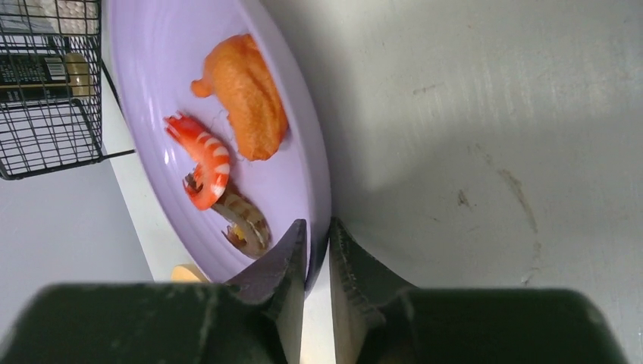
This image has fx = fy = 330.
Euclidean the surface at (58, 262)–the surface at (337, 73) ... 63.0cm.
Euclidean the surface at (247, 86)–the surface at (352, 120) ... 4.2cm.
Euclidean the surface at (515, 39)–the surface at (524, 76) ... 0.9cm.
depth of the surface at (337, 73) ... 12.0cm.
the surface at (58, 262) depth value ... 53.6cm.
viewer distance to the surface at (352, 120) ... 12.0cm.
